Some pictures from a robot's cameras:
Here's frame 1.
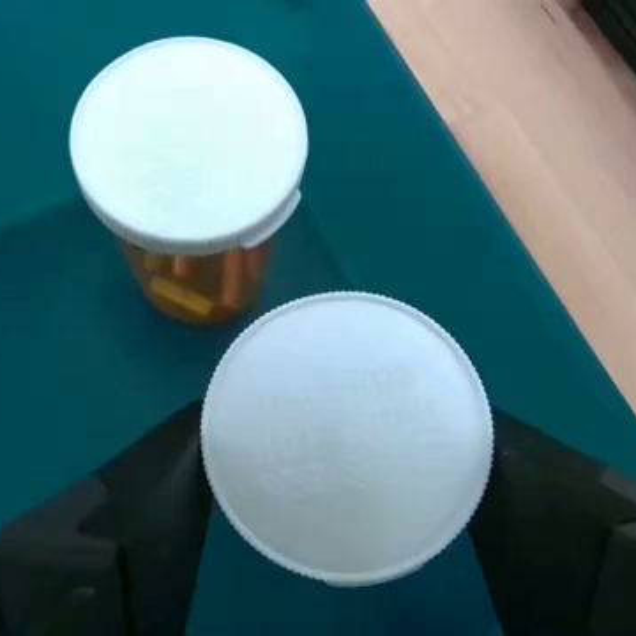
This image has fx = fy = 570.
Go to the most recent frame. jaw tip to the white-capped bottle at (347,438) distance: 24 millimeters
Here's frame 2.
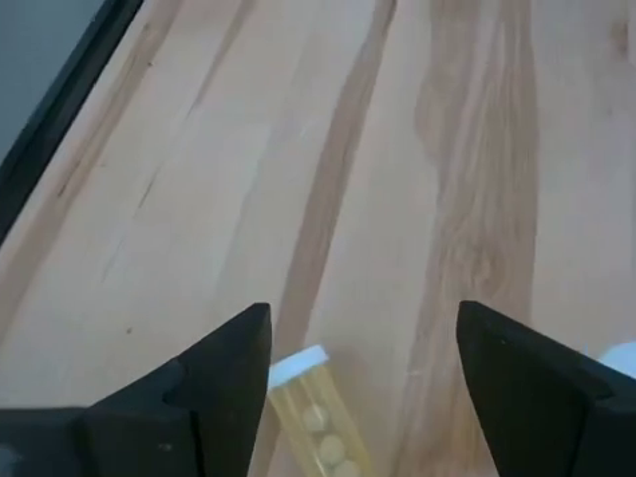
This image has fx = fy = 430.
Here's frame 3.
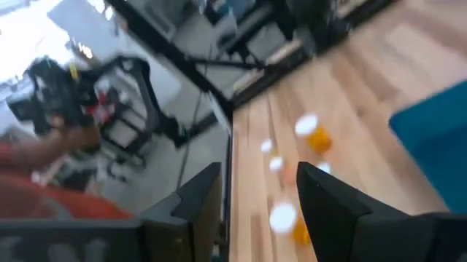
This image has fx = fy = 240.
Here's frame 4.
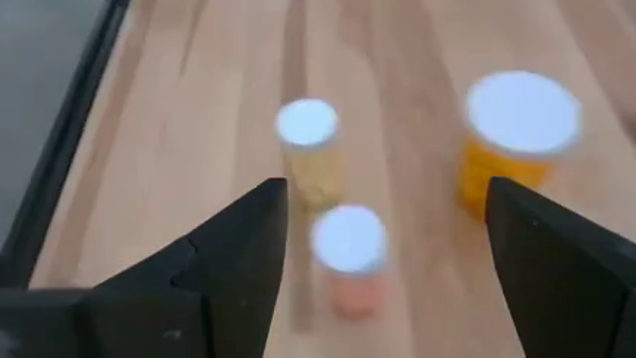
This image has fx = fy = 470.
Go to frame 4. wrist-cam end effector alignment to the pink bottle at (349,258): 5 millimeters to the left; 50 millimeters down
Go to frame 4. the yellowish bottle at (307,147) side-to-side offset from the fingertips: 22 millimeters to the left
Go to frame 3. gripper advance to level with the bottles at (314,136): 309 millimeters
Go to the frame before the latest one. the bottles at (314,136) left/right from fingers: 132 millimeters to the right
